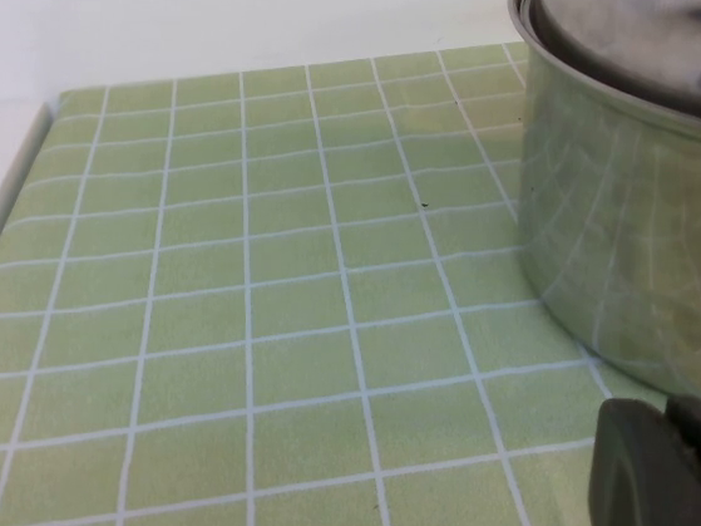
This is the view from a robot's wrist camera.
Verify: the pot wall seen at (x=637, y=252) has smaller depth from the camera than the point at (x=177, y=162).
Yes

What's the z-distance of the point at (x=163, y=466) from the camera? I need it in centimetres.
Around 30.2 cm.

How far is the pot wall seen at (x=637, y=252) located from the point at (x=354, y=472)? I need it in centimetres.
About 13.4 cm.

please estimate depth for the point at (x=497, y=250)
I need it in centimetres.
I'd estimate 38.9 cm.

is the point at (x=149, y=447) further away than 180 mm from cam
Yes

